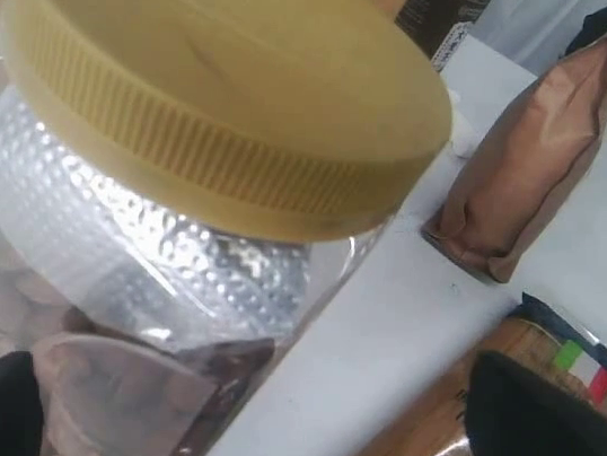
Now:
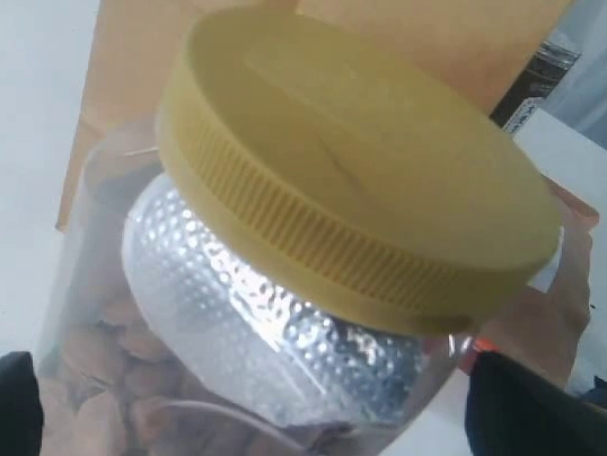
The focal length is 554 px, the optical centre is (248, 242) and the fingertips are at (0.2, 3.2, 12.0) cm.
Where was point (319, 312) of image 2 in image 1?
[196, 224]
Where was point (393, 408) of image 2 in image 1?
[282, 320]
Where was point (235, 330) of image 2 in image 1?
[106, 251]
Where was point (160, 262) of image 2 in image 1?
[18, 184]
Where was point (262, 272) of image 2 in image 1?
[127, 185]
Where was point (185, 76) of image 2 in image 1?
out of view
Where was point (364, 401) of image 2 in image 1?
[252, 316]
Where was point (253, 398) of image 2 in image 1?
[137, 324]
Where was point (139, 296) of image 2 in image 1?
[3, 225]
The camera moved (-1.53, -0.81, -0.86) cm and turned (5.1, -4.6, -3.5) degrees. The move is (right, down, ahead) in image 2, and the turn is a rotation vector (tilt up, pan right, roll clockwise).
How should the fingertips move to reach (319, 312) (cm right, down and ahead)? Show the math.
Same point in image 1: (196, 224)
Lens distortion: small
With the camera's turn undone = (196, 224) rotated by (-5.1, 4.6, 3.5) degrees = (240, 272)
Shift in x = 240 - 319 = -79 px
Pixels from centre = 240 - 248 = -8 px
Depth = (focal length * move right - pixels from centre * move ahead) / shift = (554 * (-1.53) - (-8) * (-0.86)) / (-79) = (-847.62 - 6.88) / (-79) = -854.5 / (-79) = 10.8 cm
Right of the camera = (x - centre x) * depth / focal length = (319 - 248) * 10.8 / 554 = 1.4 cm
Down from the camera = (y - centre y) * depth / focal length = (312 - 242) * 10.8 / 554 = 1.4 cm
From the fingertips = (right, down, depth) - fingertips = (1.4, 1.4, 10.8) - (0.2, 3.2, 12.0) = (1.2, -1.8, -1.2) cm
Is that point where the fingertips would close? no
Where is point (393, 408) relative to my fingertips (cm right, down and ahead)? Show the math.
Same point in image 1: (282, 320)
Lens distortion: small
With the camera's turn undone = (282, 320) rotated by (-5.1, 4.6, 3.5) degrees = (321, 375)
Shift in x = 321 - 393 = -72 px
Pixels from centre = 321 - 248 = 73 px
Depth = (focal length * move right - pixels from centre * move ahead) / shift = (554 * (-1.53) - 73 * (-0.86)) / (-72) = (-847.62 - (-62.78)) / (-72) = -784.84 / (-72) = 10.9 cm
Right of the camera = (x - centre x) * depth / focal length = (393 - 248) * 10.9 / 554 = 2.9 cm
Down from the camera = (y - centre y) * depth / focal length = (408 - 242) * 10.9 / 554 = 3.3 cm
From the fingertips = (right, down, depth) - fingertips = (2.9, 3.3, 10.9) - (0.2, 3.2, 12.0) = (2.7, 0.1, -1.1) cm
Is that point where the fingertips would close? maybe
